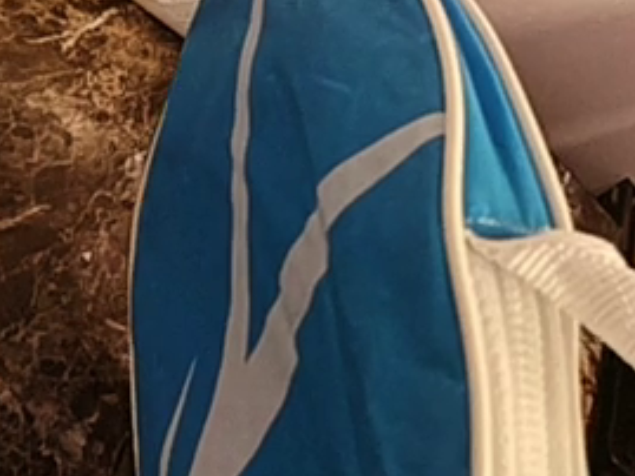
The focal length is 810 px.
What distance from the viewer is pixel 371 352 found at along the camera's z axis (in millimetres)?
111

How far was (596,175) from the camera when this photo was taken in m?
0.70

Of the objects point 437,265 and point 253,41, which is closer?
point 437,265

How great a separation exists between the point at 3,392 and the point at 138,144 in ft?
0.45

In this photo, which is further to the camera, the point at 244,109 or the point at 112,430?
the point at 112,430

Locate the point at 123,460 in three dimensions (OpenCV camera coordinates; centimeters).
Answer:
(-7.2, 7.9, 28.3)

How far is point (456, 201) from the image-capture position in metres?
0.11

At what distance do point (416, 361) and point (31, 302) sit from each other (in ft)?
0.74

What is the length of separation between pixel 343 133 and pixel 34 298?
203 millimetres

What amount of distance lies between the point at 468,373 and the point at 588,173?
644mm

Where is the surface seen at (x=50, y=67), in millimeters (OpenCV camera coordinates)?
(-123, -80, 357)

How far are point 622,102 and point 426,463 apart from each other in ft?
2.03

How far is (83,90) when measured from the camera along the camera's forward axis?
36.2cm

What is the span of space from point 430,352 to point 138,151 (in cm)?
28.1

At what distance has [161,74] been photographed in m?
0.40

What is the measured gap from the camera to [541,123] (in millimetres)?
688

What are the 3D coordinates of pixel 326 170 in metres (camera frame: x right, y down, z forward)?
(0.001, -0.011, 0.131)

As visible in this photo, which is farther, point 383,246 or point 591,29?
point 591,29

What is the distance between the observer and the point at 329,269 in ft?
0.41

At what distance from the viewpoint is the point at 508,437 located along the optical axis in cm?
9.8

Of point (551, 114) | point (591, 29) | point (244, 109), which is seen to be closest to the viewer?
point (244, 109)

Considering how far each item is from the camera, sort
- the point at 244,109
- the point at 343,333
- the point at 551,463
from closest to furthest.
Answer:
the point at 551,463
the point at 343,333
the point at 244,109

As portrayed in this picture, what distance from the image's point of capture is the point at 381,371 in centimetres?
10.8
